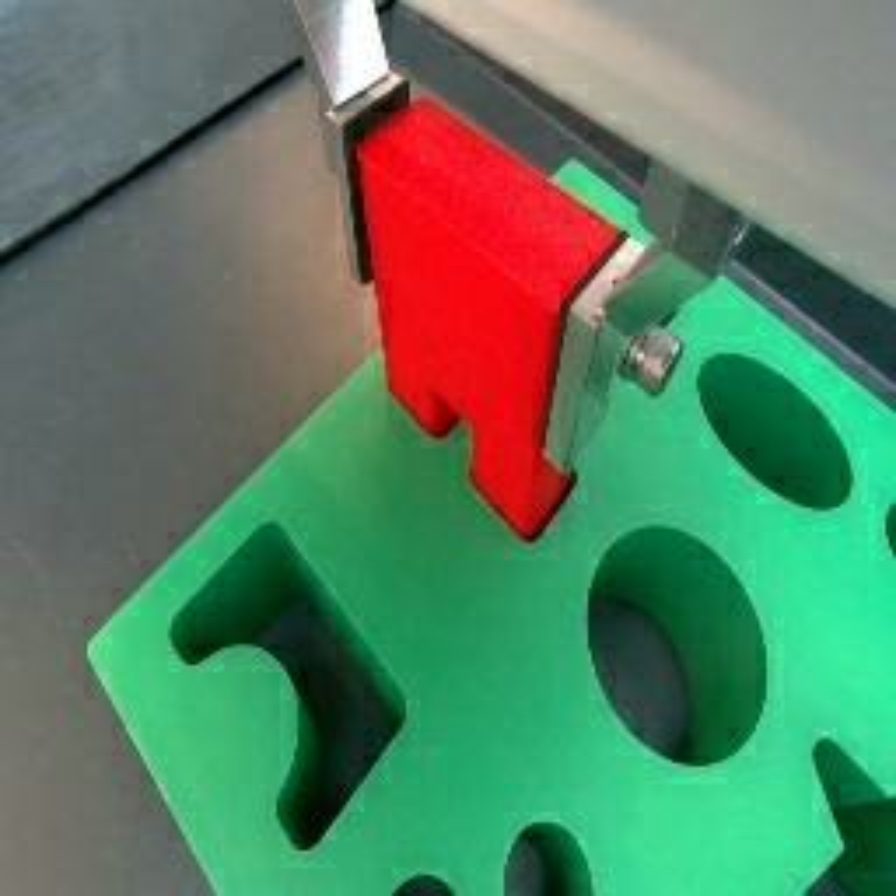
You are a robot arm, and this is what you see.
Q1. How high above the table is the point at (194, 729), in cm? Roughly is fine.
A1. Relative to the table, the height of the point at (194, 729) is 5 cm.

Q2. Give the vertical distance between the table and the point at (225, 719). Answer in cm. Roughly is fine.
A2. Relative to the table, the height of the point at (225, 719) is 6 cm.

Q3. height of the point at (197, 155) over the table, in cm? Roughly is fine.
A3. Measured up from the table, the point at (197, 155) is at 0 cm.

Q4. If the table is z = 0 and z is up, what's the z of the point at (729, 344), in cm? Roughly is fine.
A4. Relative to the table, the height of the point at (729, 344) is 5 cm.

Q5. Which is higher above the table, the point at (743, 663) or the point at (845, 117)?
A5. Of the point at (743, 663) and the point at (845, 117), the point at (845, 117) is higher.

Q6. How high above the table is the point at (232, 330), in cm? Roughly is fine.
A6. The point at (232, 330) is 0 cm above the table.

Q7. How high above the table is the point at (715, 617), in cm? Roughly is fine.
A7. Measured up from the table, the point at (715, 617) is at 3 cm.

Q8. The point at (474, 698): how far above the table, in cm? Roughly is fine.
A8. Relative to the table, the height of the point at (474, 698) is 5 cm.

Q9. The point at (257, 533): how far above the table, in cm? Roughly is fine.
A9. Measured up from the table, the point at (257, 533) is at 5 cm.

